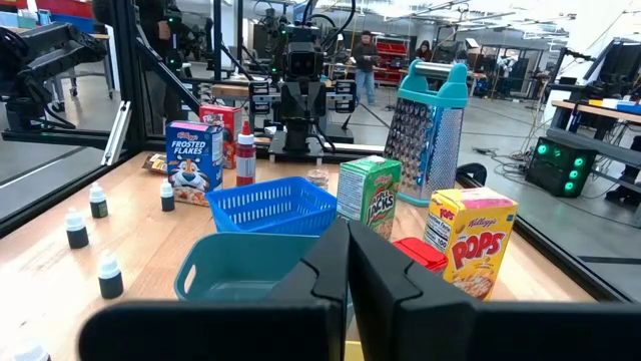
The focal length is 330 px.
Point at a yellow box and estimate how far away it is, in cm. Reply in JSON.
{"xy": [473, 214], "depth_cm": 30.2}
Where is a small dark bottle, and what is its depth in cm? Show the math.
Position in the image: (76, 230)
Endpoints: (72, 207), (80, 248)
Apparent size = sqrt((80 - 72)^2 + (248 - 207)^2) = 42 px
Actual size ≈ 4.9 cm
Depth = focal length * actual size / apparent size = 330 * 4.9 / 42 = 38.5 cm
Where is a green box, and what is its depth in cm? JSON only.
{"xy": [371, 174], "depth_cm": 36.6}
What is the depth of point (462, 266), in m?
0.322
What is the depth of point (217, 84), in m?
2.030
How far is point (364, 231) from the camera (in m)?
0.094
